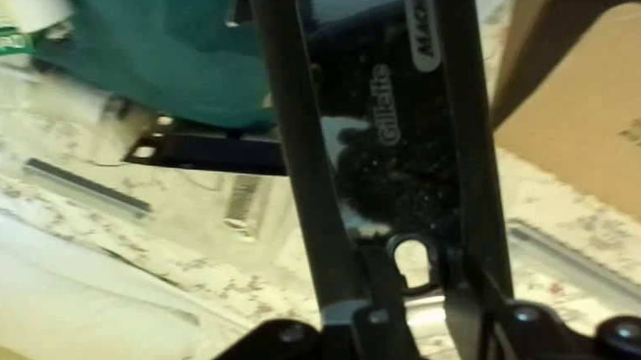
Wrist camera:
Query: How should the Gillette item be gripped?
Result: Gently, by its two long sides
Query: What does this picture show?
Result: A gripper is over a black Gillette case, with a cardboard box, a dark green item and other objects around it on a floral-patterned surface.
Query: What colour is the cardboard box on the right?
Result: Light brown
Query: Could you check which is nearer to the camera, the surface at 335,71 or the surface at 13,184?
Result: surface at 335,71
